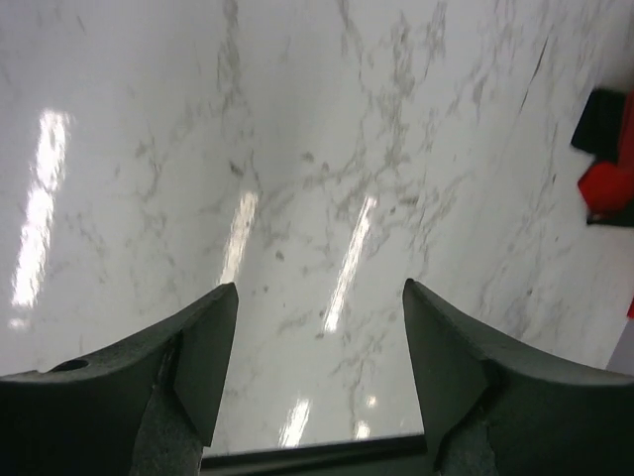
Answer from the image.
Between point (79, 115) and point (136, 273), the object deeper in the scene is point (136, 273).
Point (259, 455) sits 41.7 cm from the camera.
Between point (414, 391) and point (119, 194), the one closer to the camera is point (119, 194).
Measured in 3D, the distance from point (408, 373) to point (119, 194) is 38.8 cm.
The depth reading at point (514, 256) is 51.8 cm.
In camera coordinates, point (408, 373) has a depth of 48.9 cm.
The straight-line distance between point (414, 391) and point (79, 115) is 47.0 cm.
